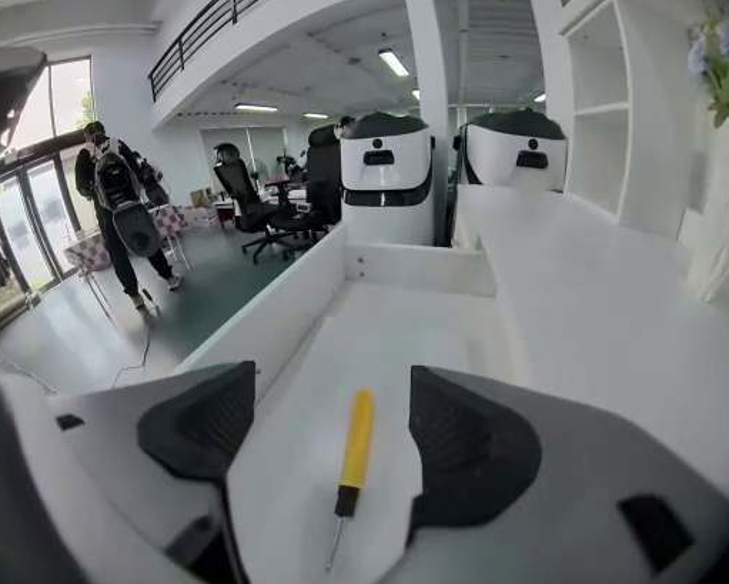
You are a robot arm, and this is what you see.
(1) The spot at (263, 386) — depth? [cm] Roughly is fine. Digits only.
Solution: 24
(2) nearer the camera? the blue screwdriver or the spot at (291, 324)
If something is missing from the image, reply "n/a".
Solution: n/a
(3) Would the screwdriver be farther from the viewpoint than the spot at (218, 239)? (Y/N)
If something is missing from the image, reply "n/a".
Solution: N
